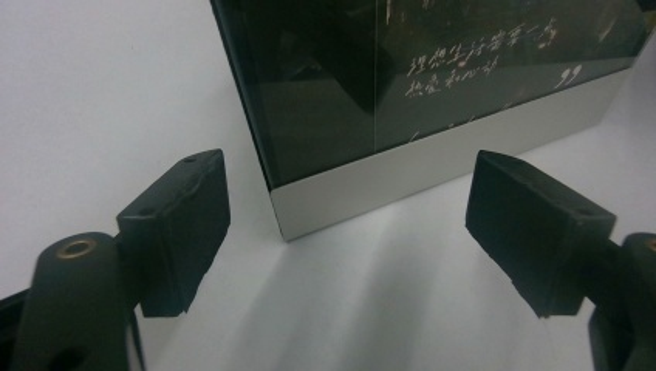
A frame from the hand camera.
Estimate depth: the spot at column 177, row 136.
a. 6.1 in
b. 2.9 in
a
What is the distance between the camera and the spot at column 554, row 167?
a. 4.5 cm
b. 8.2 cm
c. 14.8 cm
c
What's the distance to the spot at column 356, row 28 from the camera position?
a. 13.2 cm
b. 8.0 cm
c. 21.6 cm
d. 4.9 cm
b
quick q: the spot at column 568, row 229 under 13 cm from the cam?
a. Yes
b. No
a
